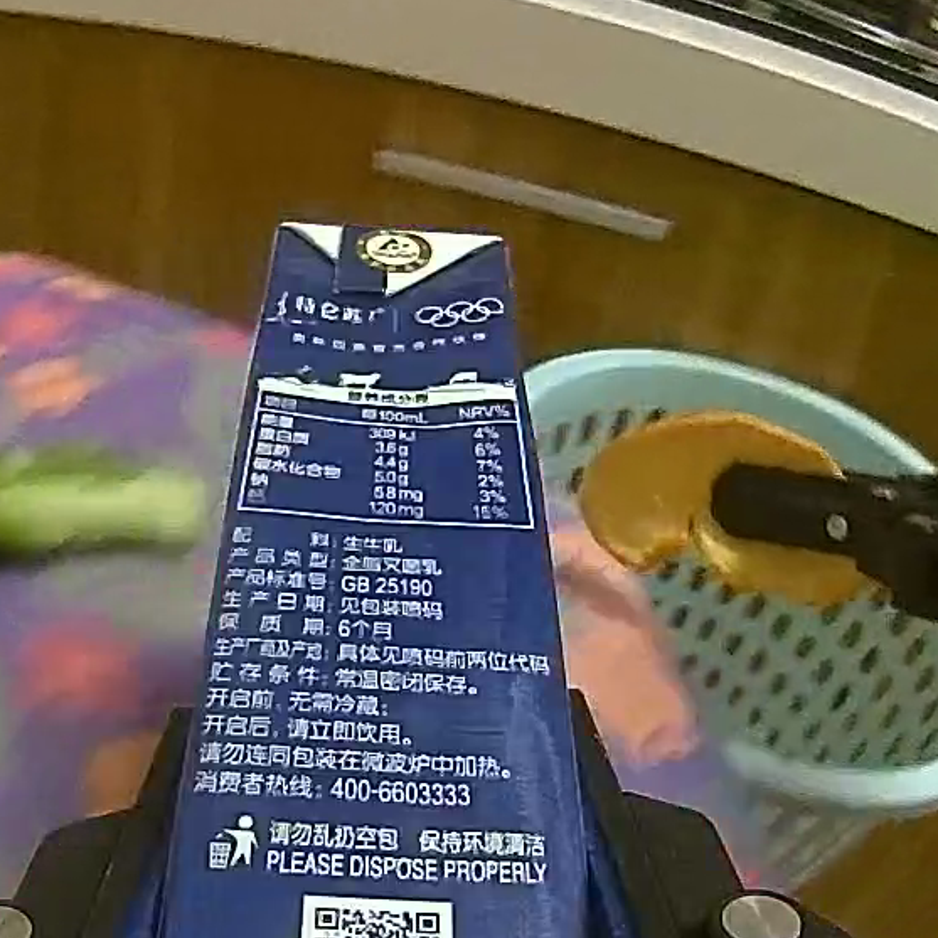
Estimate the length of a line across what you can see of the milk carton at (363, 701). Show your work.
Real size ≈ 3.6 cm
Edge pixels: (204, 694), (567, 711)
Size in the image = √((567 - 204)² + (711 - 694)²) = 363 px
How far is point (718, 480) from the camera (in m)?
0.251
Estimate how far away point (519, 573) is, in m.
0.111
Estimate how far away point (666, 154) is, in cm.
46.4
